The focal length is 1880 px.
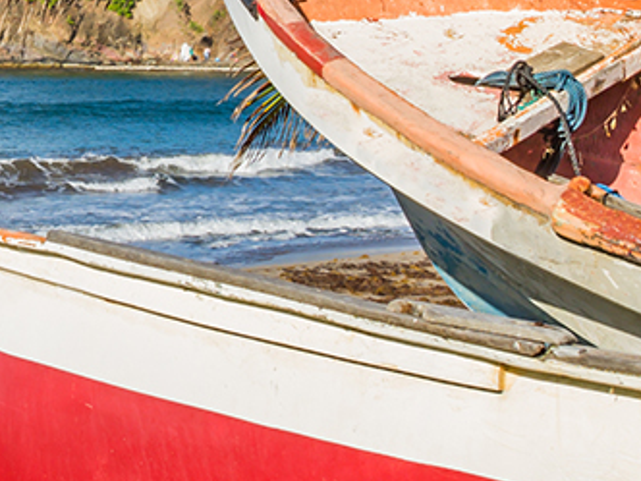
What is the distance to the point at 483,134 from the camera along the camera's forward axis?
571cm

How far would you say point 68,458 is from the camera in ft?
11.6

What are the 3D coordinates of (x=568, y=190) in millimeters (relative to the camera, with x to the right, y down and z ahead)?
(514, -107, 4290)

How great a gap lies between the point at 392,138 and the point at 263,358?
162 cm

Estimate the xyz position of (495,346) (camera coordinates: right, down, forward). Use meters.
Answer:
(0.26, 0.17, 3.08)

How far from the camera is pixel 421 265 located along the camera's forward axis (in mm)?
13870

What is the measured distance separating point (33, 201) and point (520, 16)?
13485 mm

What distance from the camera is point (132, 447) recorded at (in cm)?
343

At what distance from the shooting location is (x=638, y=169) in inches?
260

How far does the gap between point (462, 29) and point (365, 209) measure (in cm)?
1182

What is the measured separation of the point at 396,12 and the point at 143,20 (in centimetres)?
6217

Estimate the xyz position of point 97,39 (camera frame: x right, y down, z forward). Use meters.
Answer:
(-8.49, -7.59, 70.95)

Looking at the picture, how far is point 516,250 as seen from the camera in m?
4.46

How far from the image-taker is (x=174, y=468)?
3399mm

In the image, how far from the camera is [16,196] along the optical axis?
20.5m

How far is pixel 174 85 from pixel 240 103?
49617mm

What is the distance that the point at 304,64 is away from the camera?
17.0 feet

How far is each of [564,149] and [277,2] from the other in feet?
3.92
